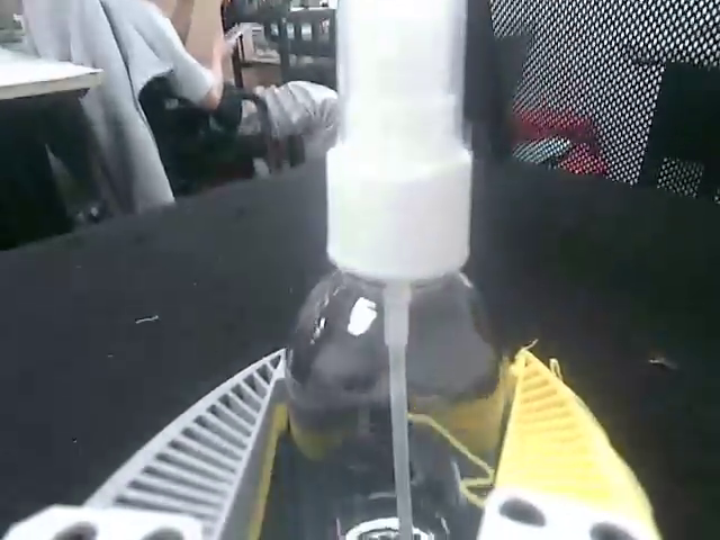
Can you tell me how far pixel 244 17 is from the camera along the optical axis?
161.1 centimetres

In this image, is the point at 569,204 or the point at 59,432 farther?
the point at 569,204

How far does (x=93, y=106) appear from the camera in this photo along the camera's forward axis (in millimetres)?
1138

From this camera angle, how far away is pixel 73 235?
34.7 centimetres

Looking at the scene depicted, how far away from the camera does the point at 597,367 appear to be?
21.9 centimetres

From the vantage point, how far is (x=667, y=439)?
18.4 cm

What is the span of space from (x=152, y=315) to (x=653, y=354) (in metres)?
0.237

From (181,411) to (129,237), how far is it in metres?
0.176

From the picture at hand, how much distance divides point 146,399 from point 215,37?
1470mm

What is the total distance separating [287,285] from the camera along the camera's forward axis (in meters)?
0.285

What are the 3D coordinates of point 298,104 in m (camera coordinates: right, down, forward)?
(-0.144, -0.475, 1.529)

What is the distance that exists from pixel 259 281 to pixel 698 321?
0.729ft

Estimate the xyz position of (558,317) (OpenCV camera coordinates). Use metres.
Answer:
(0.104, 0.027, 0.251)

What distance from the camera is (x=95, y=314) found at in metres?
0.264

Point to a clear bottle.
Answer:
(377, 365)

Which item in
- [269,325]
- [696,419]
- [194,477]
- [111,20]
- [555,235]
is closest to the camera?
[194,477]

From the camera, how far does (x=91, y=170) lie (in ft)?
3.929

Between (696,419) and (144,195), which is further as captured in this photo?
(144,195)
